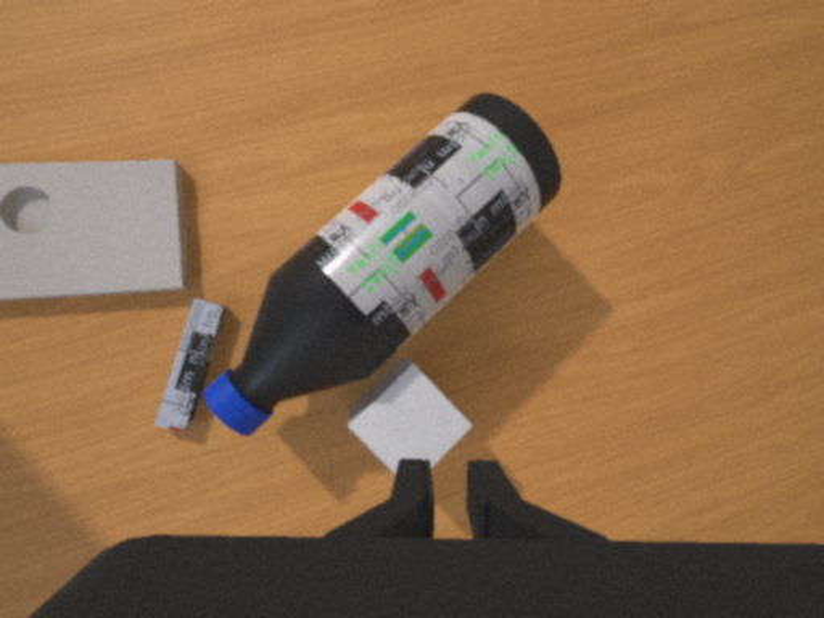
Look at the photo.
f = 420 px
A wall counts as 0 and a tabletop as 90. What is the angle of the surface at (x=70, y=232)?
90°
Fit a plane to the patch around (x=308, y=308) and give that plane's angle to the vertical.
77°
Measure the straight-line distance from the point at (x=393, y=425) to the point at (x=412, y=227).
92 mm
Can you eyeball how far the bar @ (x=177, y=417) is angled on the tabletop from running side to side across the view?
74°
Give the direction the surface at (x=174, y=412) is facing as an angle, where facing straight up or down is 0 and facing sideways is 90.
0°
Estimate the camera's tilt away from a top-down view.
8°
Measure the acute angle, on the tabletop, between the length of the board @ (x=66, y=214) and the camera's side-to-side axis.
4°
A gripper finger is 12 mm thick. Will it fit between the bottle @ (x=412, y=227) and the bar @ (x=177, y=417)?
yes
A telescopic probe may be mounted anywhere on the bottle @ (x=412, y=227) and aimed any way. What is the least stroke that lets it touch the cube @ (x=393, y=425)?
9 mm
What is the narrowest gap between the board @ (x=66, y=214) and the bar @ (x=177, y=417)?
8 mm
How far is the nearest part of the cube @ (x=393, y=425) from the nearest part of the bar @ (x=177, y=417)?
79 mm
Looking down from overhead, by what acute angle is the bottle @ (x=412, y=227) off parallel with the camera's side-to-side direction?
44°
